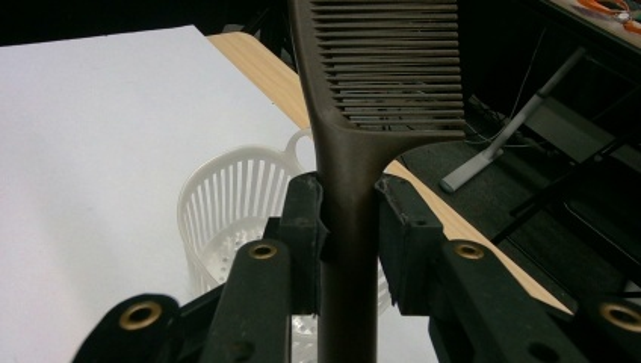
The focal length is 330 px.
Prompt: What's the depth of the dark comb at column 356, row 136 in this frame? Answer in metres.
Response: 0.08 m

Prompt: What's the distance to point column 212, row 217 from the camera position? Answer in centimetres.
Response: 25 cm

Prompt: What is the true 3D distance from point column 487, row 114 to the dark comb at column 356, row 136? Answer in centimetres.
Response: 182 cm

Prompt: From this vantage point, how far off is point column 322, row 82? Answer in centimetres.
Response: 8 cm

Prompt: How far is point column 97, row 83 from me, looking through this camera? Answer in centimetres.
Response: 36 cm

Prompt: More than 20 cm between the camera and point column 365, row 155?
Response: no

